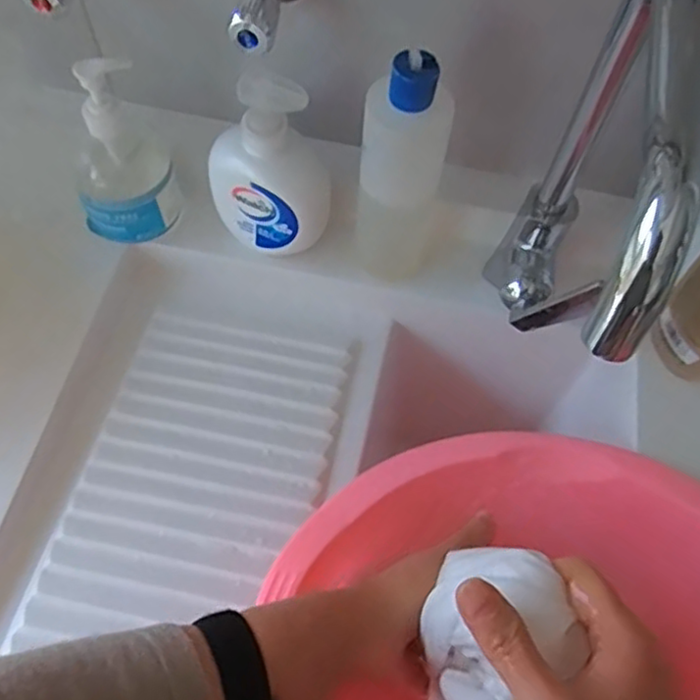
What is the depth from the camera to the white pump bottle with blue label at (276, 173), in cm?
55.2
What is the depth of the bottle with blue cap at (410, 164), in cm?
53.2
